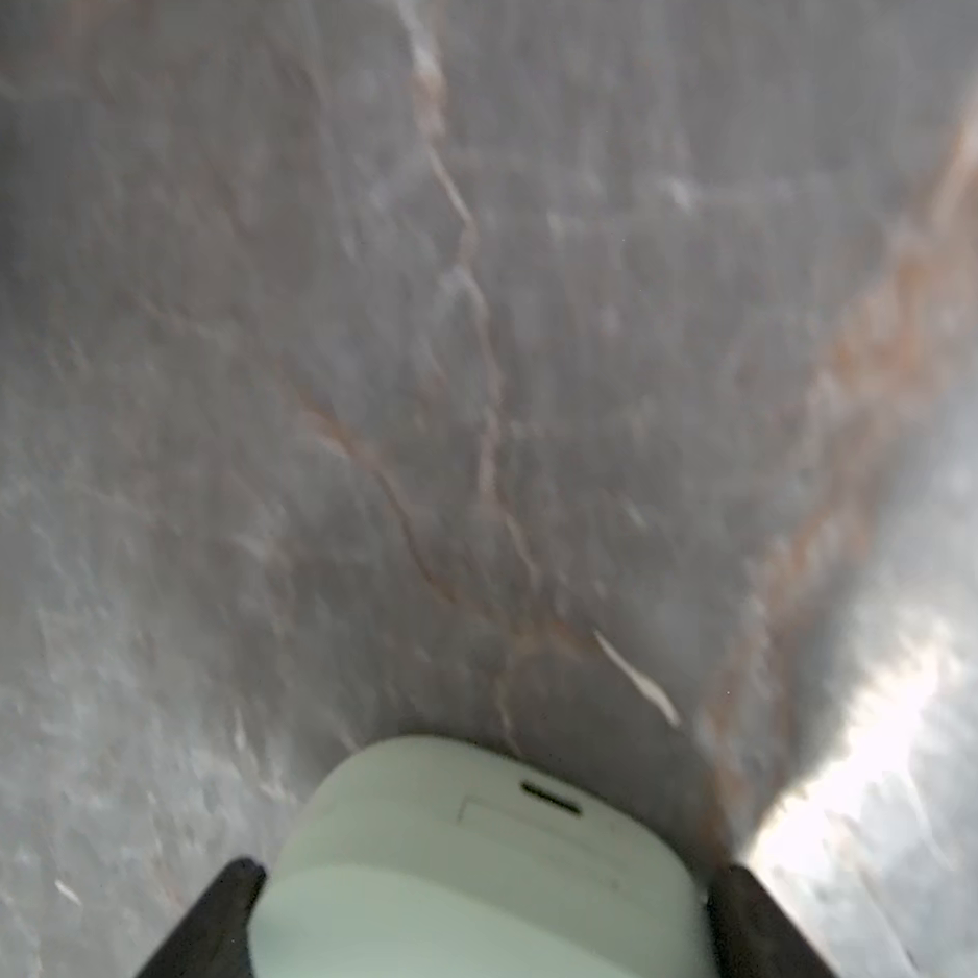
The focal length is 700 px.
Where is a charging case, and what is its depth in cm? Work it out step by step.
Position in the image: (480, 940)
Edge pixels: (249, 928), (708, 928)
Apparent span = 708 - 249 = 459 px
Real span ~ 5.4 cm
Depth = focal length * real span / apparent span = 700 * 5.4 / 459 = 8.2 cm
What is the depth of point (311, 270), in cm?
7.8
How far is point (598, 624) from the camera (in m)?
0.087
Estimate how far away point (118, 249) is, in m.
0.083
